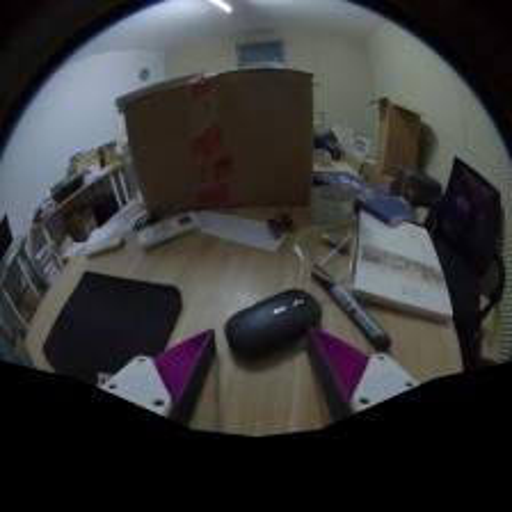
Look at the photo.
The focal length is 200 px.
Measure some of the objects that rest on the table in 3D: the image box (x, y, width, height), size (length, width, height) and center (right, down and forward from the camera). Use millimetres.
1. black computer mouse: [224, 288, 98, 69]; [92, 44, 40]; [18, 71, 188] mm

